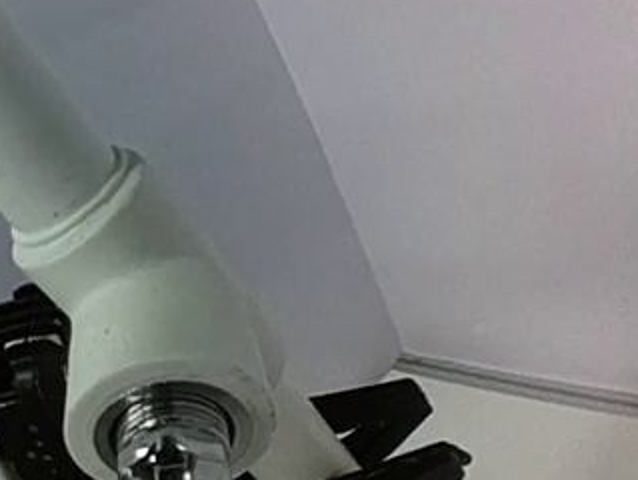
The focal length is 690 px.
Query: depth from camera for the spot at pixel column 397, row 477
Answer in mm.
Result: 177 mm
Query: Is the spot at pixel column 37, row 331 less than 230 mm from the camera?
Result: yes
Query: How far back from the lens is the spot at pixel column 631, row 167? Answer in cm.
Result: 65.5 cm
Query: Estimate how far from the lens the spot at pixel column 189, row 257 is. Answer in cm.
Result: 13.1 cm
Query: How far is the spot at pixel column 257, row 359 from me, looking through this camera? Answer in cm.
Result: 12.0 cm
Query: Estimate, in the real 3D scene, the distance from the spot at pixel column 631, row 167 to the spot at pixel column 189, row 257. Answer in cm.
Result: 63.1 cm
